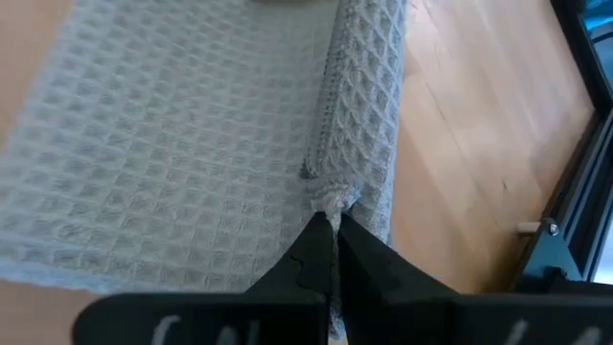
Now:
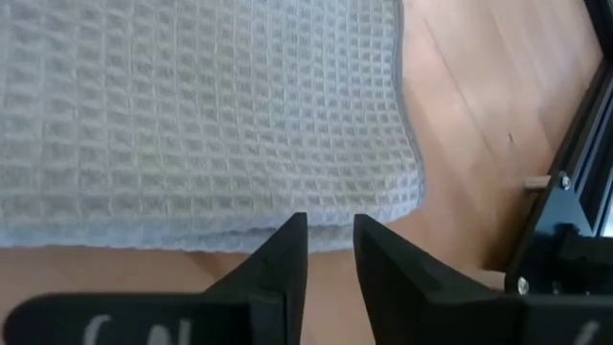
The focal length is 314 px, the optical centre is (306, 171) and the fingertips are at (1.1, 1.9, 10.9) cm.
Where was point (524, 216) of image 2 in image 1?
[517, 258]
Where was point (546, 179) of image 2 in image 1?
[536, 225]
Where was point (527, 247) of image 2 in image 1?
[515, 287]
